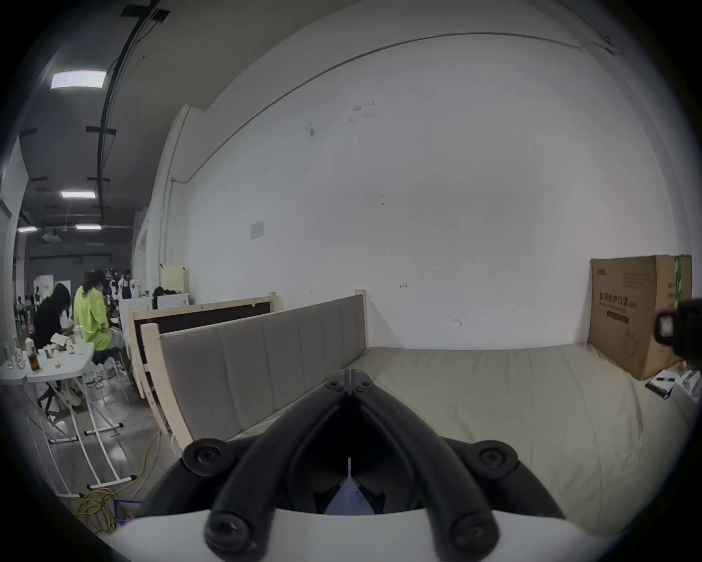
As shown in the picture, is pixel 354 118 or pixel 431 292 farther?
pixel 354 118

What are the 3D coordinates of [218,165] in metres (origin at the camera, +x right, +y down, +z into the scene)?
(-1.953, -1.709, 2.322)

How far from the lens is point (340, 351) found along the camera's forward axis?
1018 millimetres

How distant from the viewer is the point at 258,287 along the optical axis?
1885mm

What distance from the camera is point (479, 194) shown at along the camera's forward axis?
3.279 ft

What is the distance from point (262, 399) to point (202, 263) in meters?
2.78

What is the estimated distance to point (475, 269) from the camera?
1.05m

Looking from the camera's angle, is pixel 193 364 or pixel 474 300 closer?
pixel 193 364

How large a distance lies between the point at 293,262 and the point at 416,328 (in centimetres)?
107.1

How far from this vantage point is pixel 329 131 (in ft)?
4.76

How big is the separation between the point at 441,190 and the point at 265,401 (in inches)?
54.07

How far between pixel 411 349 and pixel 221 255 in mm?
2330

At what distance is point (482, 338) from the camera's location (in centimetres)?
103.4

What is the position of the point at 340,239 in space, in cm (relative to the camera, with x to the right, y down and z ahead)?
(-7.6, -30.2, 144.4)

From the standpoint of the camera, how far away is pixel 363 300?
4.372ft

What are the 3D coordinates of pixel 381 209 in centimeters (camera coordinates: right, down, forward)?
(19.4, -47.5, 129.5)

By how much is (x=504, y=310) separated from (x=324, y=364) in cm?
102.0

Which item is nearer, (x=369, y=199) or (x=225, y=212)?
(x=369, y=199)

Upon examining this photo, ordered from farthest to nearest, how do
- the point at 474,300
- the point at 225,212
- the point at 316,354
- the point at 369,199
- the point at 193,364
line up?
the point at 225,212 → the point at 369,199 → the point at 474,300 → the point at 316,354 → the point at 193,364

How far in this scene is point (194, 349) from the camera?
0.41 m

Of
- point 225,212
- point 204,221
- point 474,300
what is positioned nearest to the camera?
point 474,300

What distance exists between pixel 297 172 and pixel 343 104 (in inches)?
29.33

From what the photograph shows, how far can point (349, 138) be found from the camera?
136.9 centimetres
